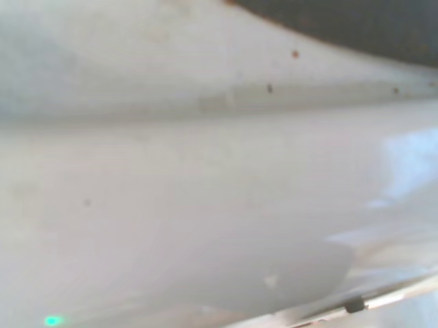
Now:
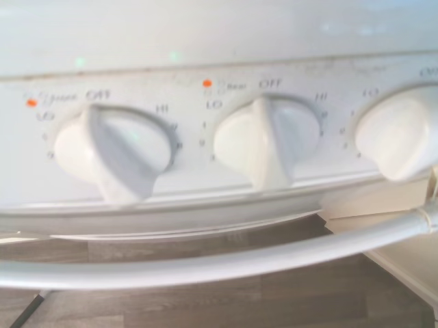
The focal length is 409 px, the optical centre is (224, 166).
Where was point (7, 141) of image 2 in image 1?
out of view
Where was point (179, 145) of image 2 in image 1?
out of view
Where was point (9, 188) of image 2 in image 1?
out of view
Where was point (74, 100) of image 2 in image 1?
out of view
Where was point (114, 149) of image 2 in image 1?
out of view
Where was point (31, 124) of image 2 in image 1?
out of view
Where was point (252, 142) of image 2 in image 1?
out of view
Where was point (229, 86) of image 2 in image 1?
out of view
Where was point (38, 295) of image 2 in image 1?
out of view
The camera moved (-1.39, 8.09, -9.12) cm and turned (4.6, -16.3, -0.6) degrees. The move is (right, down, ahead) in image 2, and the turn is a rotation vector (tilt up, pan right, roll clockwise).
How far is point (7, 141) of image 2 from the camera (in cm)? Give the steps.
In image 1: out of view, so can't triangulate
Depth ~ 18.1 cm
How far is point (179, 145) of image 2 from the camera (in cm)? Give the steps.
In image 1: out of view, so can't triangulate
Depth ~ 19.7 cm
